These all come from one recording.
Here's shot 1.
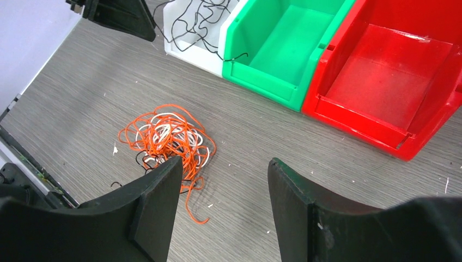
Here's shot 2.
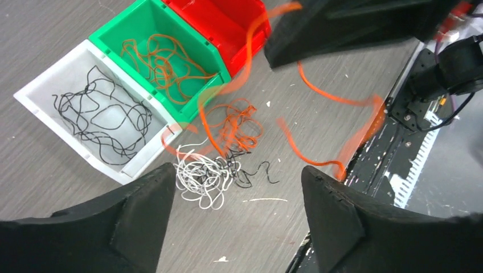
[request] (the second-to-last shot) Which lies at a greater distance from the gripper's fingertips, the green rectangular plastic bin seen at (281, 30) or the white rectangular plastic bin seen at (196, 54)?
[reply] green rectangular plastic bin
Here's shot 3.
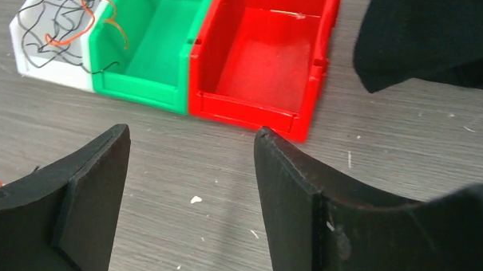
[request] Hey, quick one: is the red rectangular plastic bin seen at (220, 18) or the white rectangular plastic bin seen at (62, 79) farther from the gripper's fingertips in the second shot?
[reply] red rectangular plastic bin
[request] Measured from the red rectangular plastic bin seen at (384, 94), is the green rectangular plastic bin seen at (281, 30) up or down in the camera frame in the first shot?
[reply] up
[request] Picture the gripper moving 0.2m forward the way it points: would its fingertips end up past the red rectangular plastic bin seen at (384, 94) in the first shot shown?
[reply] Yes
